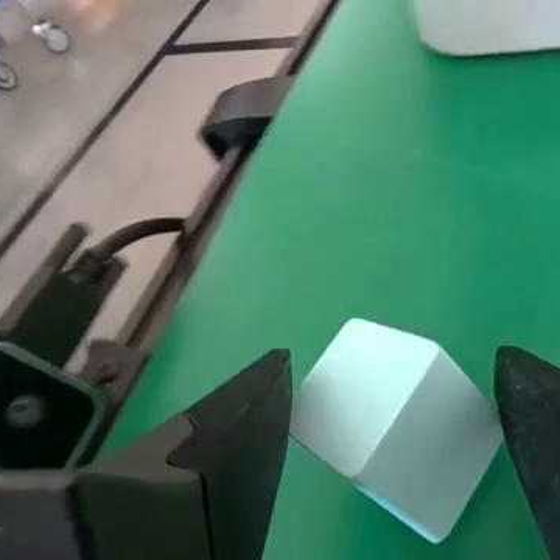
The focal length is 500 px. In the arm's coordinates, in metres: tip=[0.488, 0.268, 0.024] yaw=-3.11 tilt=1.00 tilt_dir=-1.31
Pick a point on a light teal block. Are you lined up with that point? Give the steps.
Light teal block: pixel (389, 423)
Going straight down, the gripper lands at: (390, 368)
Gap right in the picture ≈ 0.002 m
Gap up in the picture ≈ -0.016 m
Picture right, in the arm's axes = (cos(yaw), sin(yaw)) = (cos(-3.11), sin(-3.11)) = (-1.000, -0.032)
Picture up, in the arm's axes = (-sin(yaw), cos(yaw)) = (0.032, -1.000)
Move = gap right × picture right + gap up × picture up = 0.002 × (-1.000, -0.032) + (-0.016) × (0.032, -1.000) = (-0.003, 0.016) m
Goal = tip + move = (0.488, 0.268) + (-0.003, 0.016) = (0.485, 0.284) m
Length of the move = √((-0.003)² + 0.016²) = 0.016 m
Lined up (within 0.02 m)? 0.016 < 0.02, so yes
